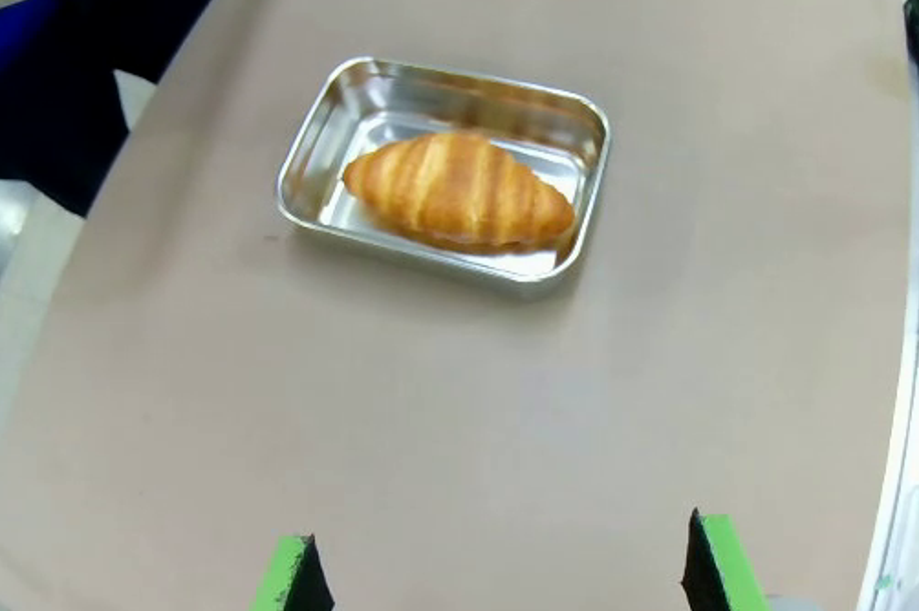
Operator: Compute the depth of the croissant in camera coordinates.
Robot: 0.391 m.
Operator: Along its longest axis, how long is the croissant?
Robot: 0.136 m.
